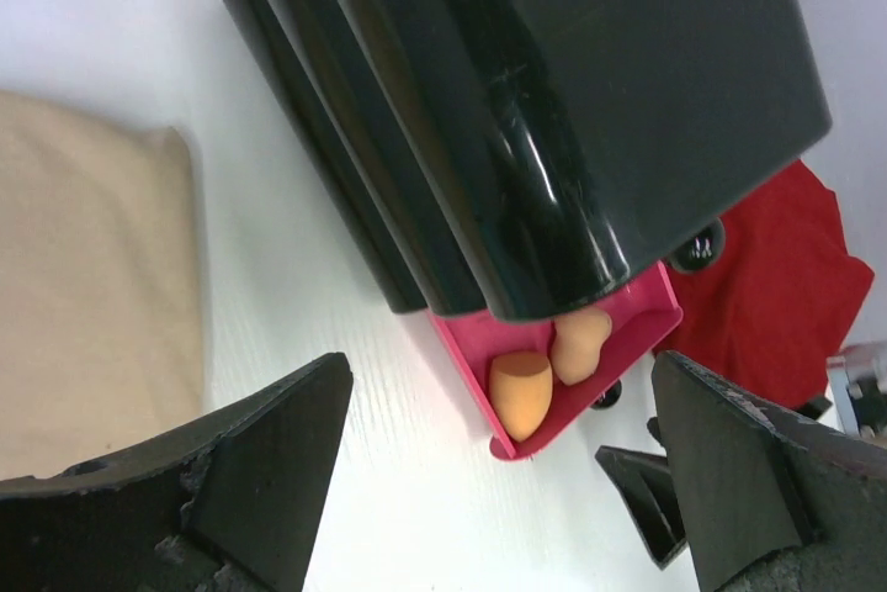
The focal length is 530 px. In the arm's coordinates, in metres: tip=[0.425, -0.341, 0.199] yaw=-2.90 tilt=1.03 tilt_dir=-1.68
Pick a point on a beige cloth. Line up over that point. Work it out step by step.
Beige cloth: at (90, 382)
Spot straight below the gripper: (353, 347)
Error right in the picture ≈ -0.113 m
Error up in the picture ≈ -0.013 m
Picture right, in the arm's axes = (cos(yaw), sin(yaw)) = (cos(-2.90), sin(-2.90)) = (-0.971, -0.239)
Picture up, in the arm's axes = (-sin(yaw), cos(yaw)) = (0.239, -0.971)
Move = error right × picture right + error up × picture up = -0.113 × (-0.971, -0.239) + (-0.013) × (0.239, -0.971) = (0.107, 0.040) m
New position = tip + move = (0.425, -0.341) + (0.107, 0.040) = (0.532, -0.301) m
Distance to move = √(0.107² + 0.040²) = 0.114 m
Lined up to begin with (within 0.02 m)? 0.114 ≥ 0.02, so no
